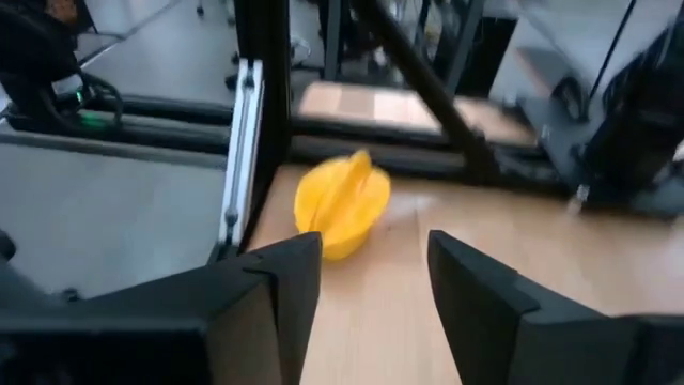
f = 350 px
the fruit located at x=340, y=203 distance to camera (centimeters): 26.6
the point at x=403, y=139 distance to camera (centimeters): 39.1
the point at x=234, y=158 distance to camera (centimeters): 29.6
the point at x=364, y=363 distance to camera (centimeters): 22.7
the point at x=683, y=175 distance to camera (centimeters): 36.6
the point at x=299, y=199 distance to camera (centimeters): 27.6
